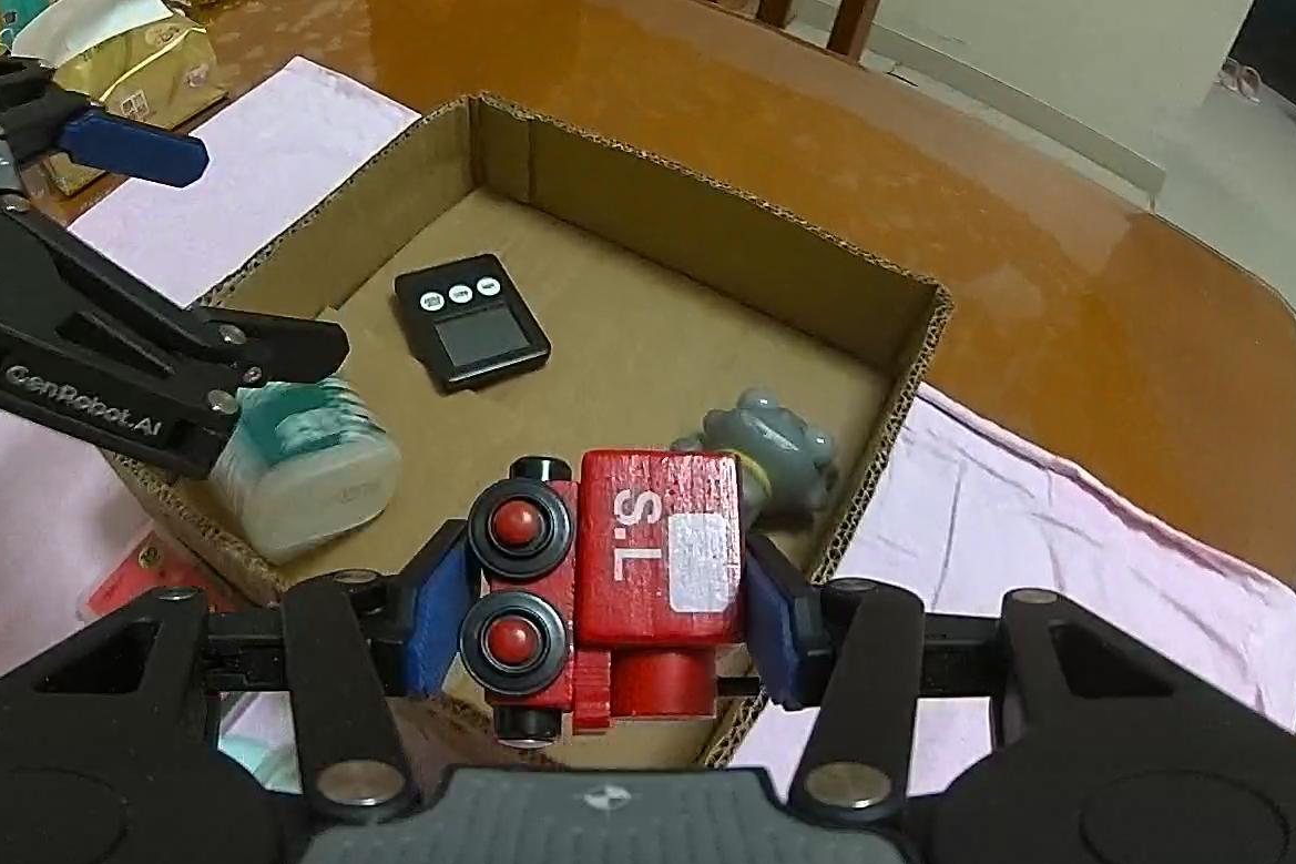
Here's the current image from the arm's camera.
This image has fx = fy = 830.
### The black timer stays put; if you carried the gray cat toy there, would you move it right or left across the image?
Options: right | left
left

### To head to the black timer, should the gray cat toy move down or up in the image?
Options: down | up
up

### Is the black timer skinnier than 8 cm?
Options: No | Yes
Yes

